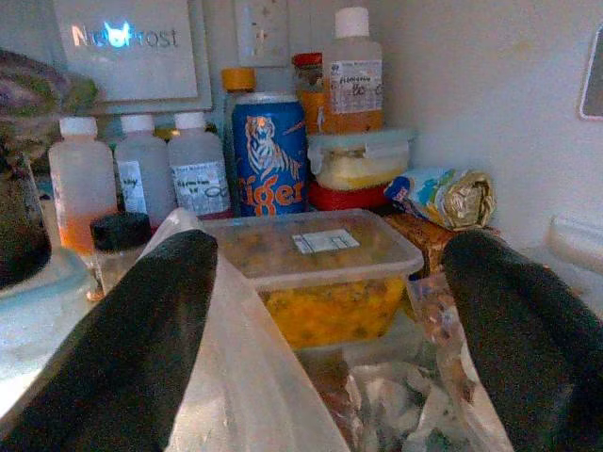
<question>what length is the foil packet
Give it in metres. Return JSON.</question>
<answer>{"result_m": 0.088}</answer>
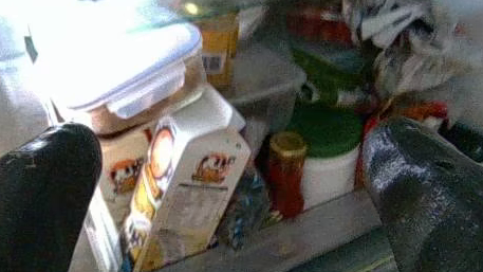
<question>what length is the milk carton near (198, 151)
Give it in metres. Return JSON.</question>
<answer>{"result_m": 0.189}</answer>
